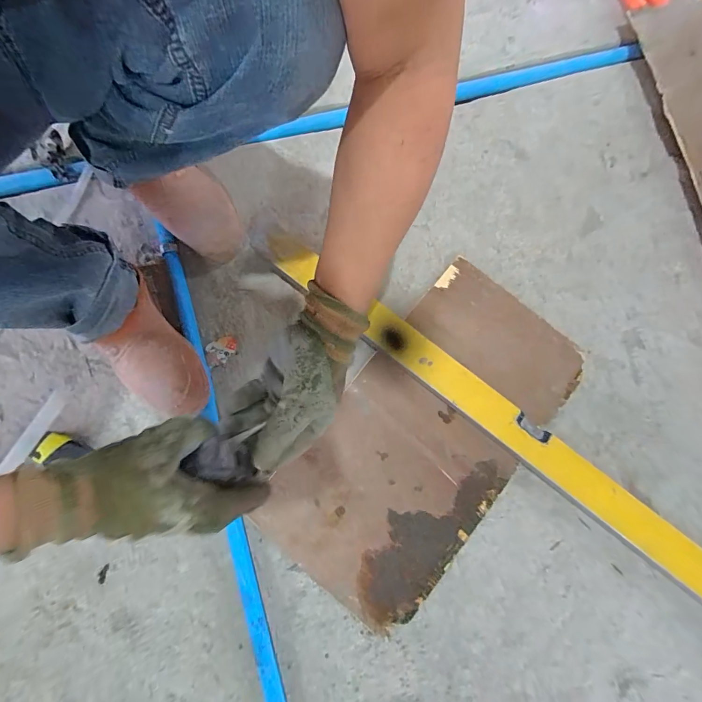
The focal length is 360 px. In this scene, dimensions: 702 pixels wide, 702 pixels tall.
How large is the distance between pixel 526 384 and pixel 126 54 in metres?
0.51

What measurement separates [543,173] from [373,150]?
0.43 m

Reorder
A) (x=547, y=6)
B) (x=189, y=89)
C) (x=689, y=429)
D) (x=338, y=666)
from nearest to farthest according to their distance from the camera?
(x=189, y=89)
(x=338, y=666)
(x=689, y=429)
(x=547, y=6)

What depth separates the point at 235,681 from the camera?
0.40m

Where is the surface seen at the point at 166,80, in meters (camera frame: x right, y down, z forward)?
(-0.118, -0.173, 0.229)

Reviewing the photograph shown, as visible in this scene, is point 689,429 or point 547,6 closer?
point 689,429

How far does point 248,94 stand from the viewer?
23.3 centimetres

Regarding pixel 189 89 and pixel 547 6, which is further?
pixel 547 6

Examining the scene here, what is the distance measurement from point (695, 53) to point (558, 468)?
0.72 meters

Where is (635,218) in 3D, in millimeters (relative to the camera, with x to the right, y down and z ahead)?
(437, -204, 548)

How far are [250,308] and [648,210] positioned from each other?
24.66 inches

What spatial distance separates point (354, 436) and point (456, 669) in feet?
0.93

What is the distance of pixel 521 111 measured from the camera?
0.59m

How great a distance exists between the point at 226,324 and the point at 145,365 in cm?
11.7

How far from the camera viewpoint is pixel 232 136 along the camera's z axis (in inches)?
12.00

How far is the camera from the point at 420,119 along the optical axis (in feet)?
0.84

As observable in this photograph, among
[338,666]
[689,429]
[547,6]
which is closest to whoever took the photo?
[338,666]

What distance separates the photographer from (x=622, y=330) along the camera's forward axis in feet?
1.67

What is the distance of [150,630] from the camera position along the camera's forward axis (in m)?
0.41

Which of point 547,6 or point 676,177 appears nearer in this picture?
point 676,177

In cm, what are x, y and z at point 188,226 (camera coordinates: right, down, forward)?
(-22.1, -16.9, 48.5)

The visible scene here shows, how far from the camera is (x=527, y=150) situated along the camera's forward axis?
576mm

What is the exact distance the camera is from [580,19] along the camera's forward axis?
63.4cm
